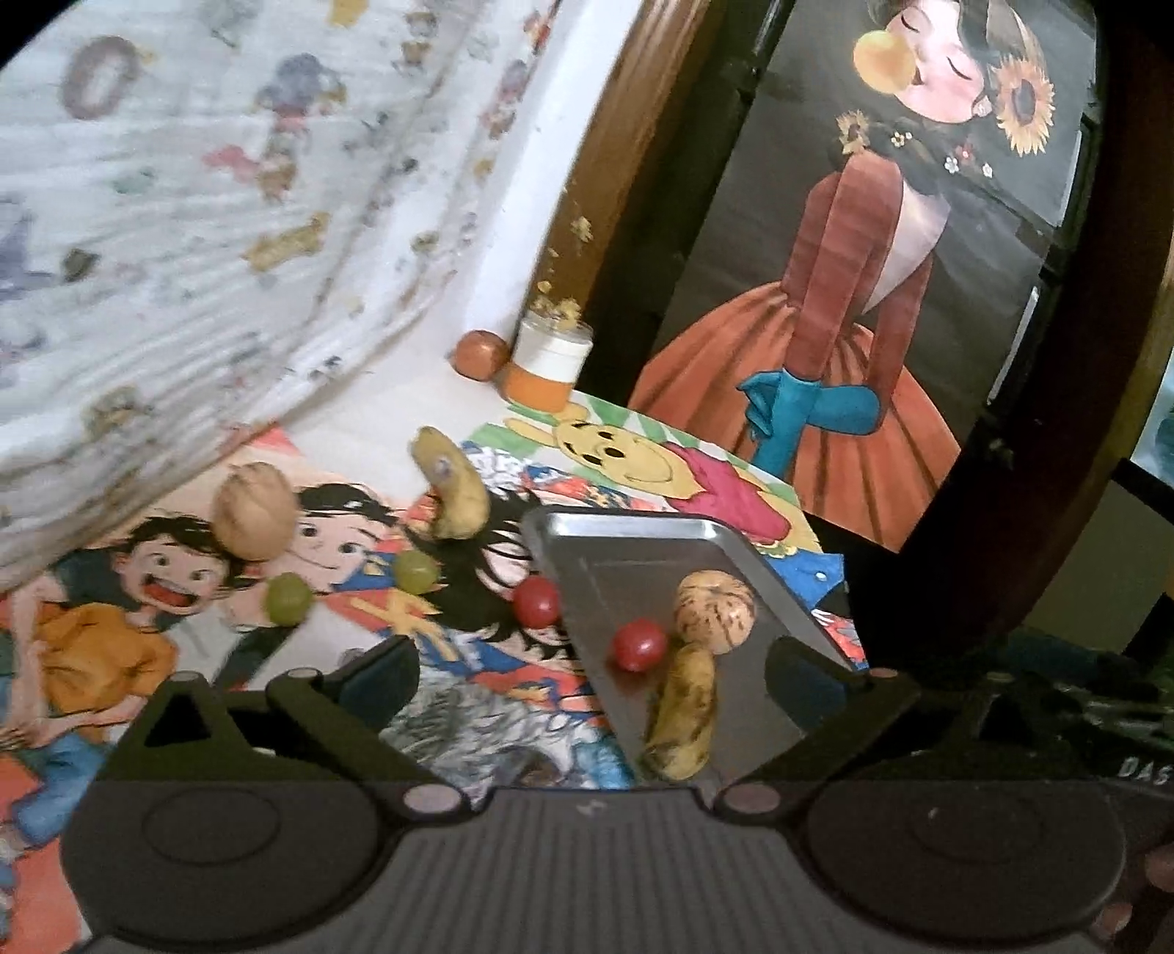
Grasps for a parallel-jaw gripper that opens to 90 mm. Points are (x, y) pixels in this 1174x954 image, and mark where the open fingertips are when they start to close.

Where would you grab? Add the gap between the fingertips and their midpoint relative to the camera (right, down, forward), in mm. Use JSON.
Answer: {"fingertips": [[398, 462], [491, 492]], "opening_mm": 75, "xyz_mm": [-110, -23, 400]}

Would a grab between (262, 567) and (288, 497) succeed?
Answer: Yes

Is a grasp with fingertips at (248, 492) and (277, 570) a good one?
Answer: No

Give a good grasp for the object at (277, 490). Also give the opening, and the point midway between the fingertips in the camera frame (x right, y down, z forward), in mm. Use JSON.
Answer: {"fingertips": [[195, 559], [323, 509]], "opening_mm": 89, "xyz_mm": [-176, 13, 253]}

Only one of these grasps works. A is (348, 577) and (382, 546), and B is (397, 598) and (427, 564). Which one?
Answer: B

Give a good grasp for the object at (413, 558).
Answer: [[366, 578], [459, 580]]

